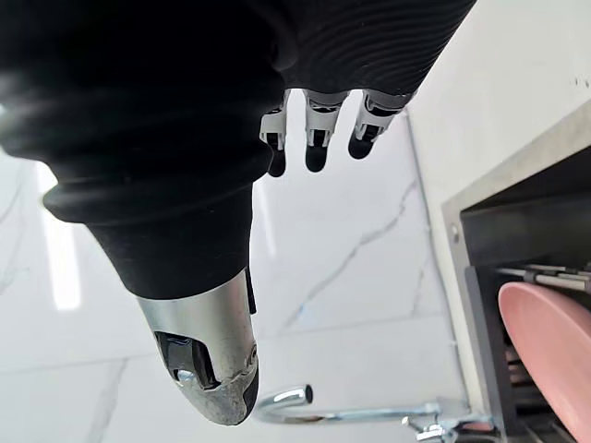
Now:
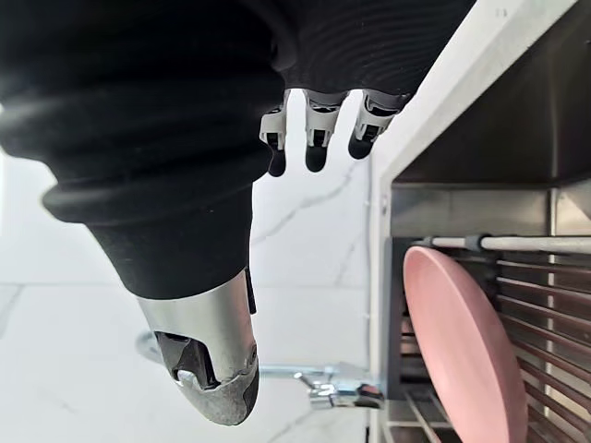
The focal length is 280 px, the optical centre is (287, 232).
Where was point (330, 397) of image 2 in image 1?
[441, 438]
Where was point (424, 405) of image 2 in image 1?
[549, 437]
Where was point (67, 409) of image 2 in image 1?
out of view
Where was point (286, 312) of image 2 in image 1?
[368, 351]
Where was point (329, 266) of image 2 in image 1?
[401, 297]
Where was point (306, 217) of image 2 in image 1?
[367, 252]
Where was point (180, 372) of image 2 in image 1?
on the gripper
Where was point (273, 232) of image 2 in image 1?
[338, 272]
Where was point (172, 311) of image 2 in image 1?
on the gripper
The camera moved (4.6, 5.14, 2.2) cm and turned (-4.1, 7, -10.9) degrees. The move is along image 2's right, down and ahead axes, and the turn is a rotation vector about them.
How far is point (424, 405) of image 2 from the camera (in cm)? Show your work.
In image 1: (549, 437)
Lens distortion: too large to triangulate
Depth ≈ 33.3 cm
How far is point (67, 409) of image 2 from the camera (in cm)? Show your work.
In image 1: out of view, so can't triangulate
Depth ≈ 54.8 cm
